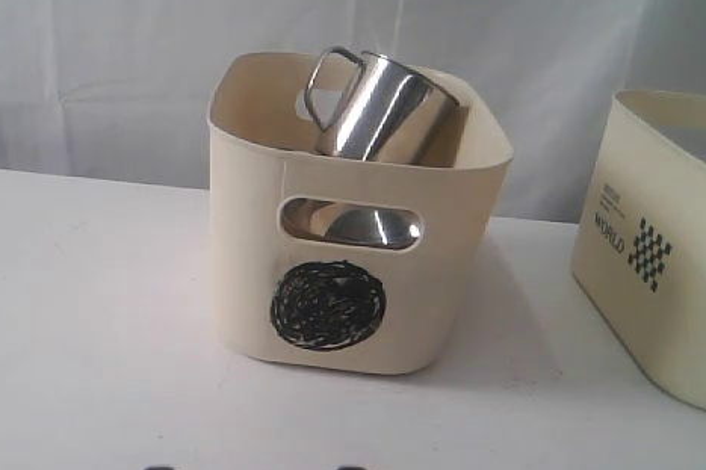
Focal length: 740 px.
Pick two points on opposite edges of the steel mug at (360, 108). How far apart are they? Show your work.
Real size ≈ 10.6 cm
Opposite edges: (307, 84), (430, 140)
Size in the image = √((430 − 307)² + (140 − 84)²) = 135 px
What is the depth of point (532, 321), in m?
0.555
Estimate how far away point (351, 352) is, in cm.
45.8
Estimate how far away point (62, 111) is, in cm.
74.2
